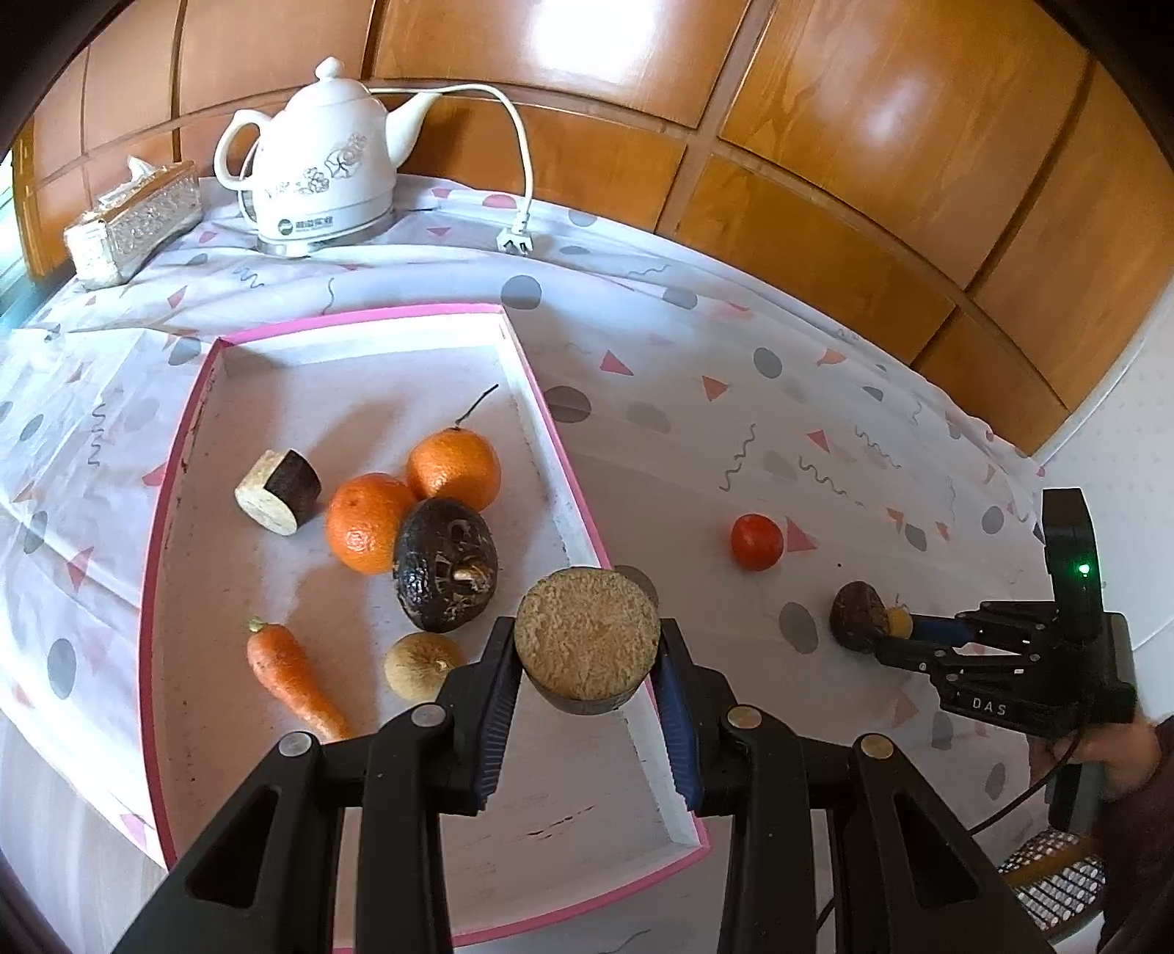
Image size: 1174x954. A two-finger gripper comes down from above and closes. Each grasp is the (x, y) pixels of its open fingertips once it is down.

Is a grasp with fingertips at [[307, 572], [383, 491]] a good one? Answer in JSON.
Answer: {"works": false, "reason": "misses"}

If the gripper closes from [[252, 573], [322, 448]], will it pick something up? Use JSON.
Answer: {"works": true}

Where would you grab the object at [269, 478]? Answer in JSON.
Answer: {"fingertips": [[246, 545], [324, 472]]}

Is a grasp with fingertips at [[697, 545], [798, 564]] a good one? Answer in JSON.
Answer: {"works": true}

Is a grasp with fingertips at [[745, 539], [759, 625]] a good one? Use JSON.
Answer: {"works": false, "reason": "finger_hits_object"}

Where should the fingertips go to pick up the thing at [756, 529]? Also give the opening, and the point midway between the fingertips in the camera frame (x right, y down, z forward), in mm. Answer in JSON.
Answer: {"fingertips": [[718, 511], [781, 583]], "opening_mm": 52, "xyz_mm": [90, 19, 232]}

